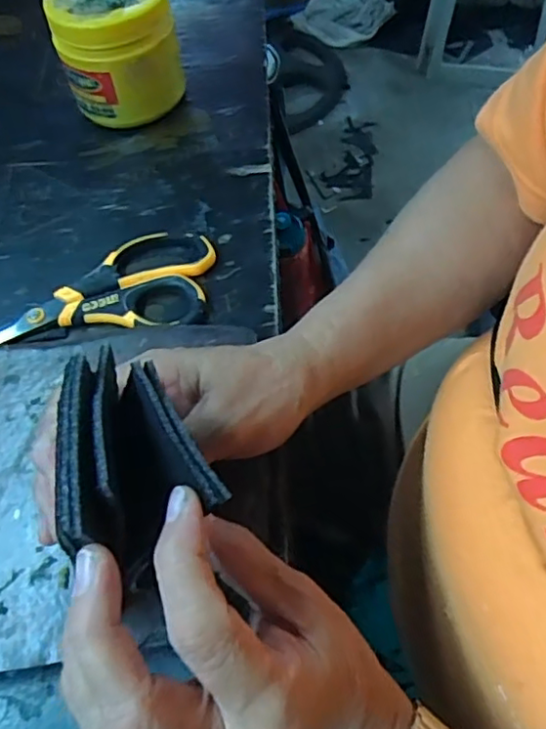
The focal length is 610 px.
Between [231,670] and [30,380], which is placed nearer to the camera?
[231,670]

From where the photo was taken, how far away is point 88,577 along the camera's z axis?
0.630 feet

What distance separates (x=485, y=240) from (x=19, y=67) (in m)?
0.456

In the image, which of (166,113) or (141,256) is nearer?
(141,256)

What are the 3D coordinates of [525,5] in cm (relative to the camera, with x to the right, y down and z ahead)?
(67.4, -96.0, 155.4)

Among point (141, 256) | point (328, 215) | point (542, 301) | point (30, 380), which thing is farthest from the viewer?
point (328, 215)

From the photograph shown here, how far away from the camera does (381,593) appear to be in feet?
3.256

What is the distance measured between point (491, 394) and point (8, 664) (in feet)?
0.857

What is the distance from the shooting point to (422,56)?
1495mm

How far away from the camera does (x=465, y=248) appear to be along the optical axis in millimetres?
339

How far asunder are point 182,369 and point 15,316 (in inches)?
7.54

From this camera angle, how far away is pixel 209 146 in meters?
0.473

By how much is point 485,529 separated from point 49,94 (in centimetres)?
48.3

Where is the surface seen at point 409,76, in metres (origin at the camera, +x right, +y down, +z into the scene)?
(0.359, -0.756, 1.538)

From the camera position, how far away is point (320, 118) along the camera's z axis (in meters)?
1.490

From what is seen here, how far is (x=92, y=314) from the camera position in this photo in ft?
1.280

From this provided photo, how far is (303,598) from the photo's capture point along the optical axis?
9.37 inches

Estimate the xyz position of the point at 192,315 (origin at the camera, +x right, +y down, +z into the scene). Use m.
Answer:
(-0.051, -0.032, 0.383)

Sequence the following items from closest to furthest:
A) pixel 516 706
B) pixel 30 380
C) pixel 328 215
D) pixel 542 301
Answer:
pixel 542 301, pixel 516 706, pixel 30 380, pixel 328 215

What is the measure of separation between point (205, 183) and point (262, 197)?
0.156ft

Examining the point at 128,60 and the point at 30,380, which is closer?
the point at 30,380

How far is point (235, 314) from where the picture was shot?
1.280 feet

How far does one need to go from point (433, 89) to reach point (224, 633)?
1628 millimetres
